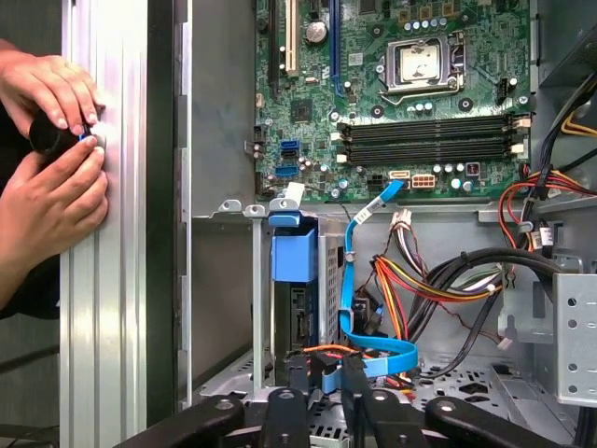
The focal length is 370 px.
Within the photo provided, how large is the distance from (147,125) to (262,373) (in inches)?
6.51

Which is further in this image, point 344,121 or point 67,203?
point 67,203

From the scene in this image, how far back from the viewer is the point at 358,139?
1.106ft

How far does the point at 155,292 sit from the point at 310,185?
185mm

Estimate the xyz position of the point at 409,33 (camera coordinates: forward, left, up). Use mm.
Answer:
(332, -101, 177)

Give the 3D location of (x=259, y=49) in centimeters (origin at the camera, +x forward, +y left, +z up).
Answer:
(37.3, 3.9, 18.2)

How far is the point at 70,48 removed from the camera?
462 millimetres

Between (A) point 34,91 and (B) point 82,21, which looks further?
(B) point 82,21

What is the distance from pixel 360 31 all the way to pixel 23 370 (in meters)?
1.75

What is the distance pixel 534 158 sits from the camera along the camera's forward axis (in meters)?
0.31

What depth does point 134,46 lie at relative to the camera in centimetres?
43.6

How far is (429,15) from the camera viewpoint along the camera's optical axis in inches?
12.73

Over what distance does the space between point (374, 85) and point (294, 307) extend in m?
0.23

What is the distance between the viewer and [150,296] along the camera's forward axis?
21.9cm

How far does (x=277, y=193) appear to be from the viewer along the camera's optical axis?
0.36 metres

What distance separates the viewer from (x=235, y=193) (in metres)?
0.34

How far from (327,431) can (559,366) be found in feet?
0.40

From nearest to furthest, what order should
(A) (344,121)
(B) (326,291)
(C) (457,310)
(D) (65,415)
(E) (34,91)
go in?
(B) (326,291)
(C) (457,310)
(A) (344,121)
(E) (34,91)
(D) (65,415)

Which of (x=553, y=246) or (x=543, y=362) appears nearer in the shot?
(x=553, y=246)

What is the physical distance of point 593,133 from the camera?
0.814 feet

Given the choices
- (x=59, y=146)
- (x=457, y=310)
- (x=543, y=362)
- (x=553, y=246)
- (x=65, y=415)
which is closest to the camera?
(x=553, y=246)

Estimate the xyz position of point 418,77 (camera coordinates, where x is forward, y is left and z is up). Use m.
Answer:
(0.325, -0.106, 0.134)

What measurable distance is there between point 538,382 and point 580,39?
253 millimetres
